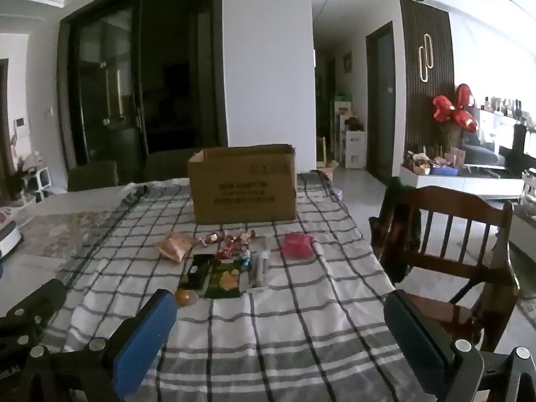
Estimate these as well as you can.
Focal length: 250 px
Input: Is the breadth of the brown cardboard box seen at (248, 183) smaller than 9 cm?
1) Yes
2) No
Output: 2
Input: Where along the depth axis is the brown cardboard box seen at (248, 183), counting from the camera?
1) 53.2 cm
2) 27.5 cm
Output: 1
